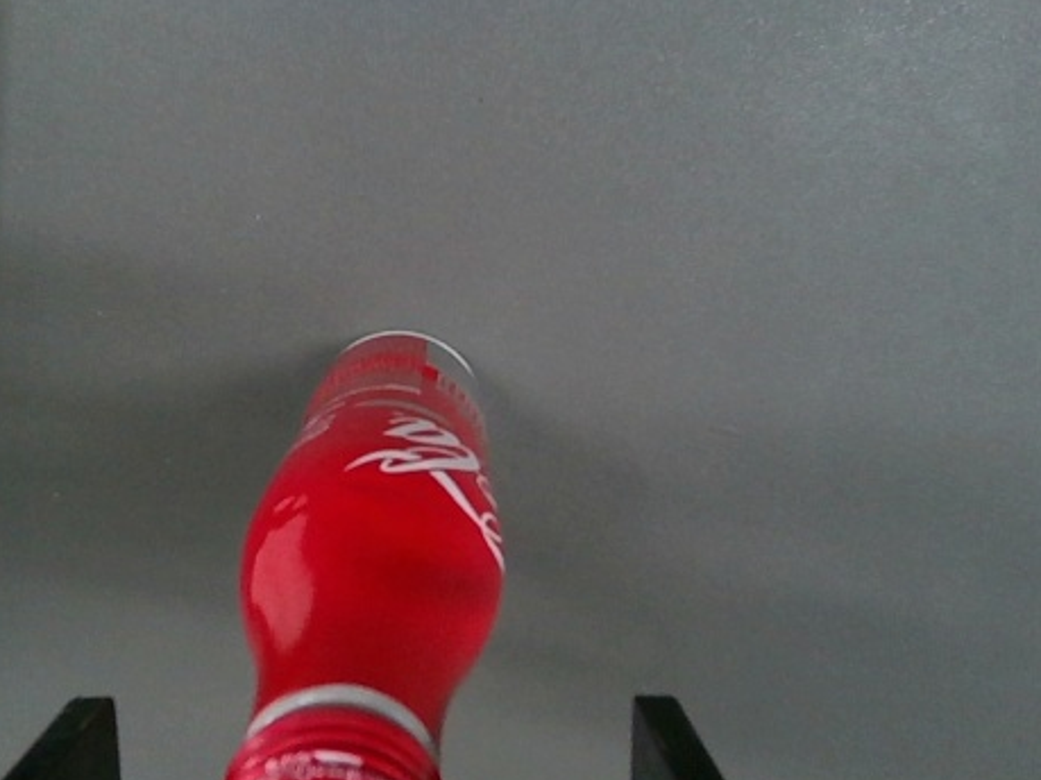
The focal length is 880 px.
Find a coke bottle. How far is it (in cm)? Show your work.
Location: (373, 549)
Opposite edges: (247, 633), (473, 660)
Size in pixels = √((473 − 247)² + (660 − 633)²) = 228 px
Real size ≈ 3.7 cm
Depth = focal length × real size / size in pixels = 880 × 3.7 / 228 = 14.3 cm
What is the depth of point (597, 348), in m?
0.276
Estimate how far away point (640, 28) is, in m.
0.248
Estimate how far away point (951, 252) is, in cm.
26.7
